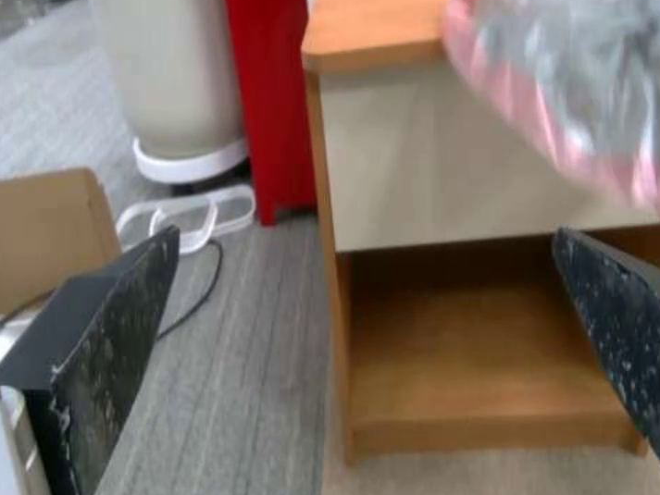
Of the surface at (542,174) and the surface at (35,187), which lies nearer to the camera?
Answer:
I'd say the surface at (542,174).
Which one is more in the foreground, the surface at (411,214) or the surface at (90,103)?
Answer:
Going with the surface at (411,214).
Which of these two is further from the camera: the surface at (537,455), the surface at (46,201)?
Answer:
That would be the surface at (46,201).
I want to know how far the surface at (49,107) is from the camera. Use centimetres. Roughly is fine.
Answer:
About 175 centimetres from the camera.
